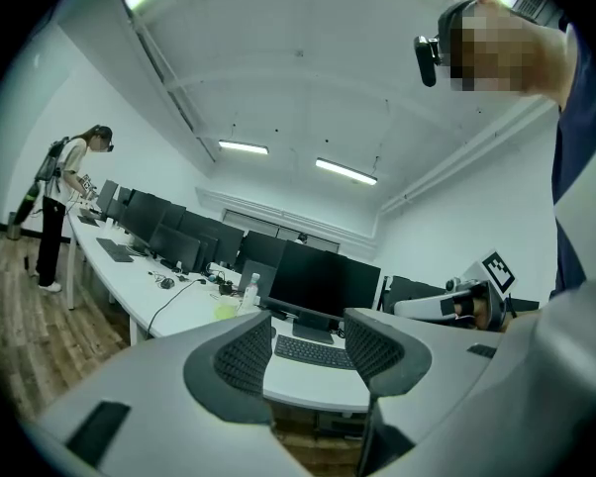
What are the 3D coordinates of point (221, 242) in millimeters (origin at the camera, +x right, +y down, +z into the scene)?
(-647, 38, 1191)

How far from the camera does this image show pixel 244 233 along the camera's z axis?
1258 millimetres

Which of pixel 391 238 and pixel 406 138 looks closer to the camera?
pixel 406 138

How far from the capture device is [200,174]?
12.328 ft

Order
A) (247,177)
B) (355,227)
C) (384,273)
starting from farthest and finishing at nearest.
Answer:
(247,177)
(355,227)
(384,273)

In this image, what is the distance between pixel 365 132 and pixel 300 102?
1.220m

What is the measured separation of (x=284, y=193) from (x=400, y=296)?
3.508 metres

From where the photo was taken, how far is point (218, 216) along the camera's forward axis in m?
4.068

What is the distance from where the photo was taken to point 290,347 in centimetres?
49.8

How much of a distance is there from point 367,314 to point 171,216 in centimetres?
159.5

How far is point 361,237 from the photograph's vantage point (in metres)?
3.445

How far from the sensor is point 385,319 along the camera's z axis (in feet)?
0.215

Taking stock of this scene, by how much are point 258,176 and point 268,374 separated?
4.360 meters

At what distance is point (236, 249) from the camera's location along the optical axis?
48.96 inches

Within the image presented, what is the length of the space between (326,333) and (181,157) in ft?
14.521

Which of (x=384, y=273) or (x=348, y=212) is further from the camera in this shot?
(x=348, y=212)

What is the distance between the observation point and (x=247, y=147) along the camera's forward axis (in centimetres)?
267.5

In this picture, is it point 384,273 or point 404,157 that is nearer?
point 404,157

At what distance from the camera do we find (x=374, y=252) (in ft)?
12.458

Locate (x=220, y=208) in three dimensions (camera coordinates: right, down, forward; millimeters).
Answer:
(-2289, -883, 4106)

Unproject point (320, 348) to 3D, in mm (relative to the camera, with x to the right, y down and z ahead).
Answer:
(88, 461, 536)

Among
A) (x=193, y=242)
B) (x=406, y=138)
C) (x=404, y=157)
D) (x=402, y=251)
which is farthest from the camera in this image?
(x=402, y=251)

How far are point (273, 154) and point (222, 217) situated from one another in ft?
7.505
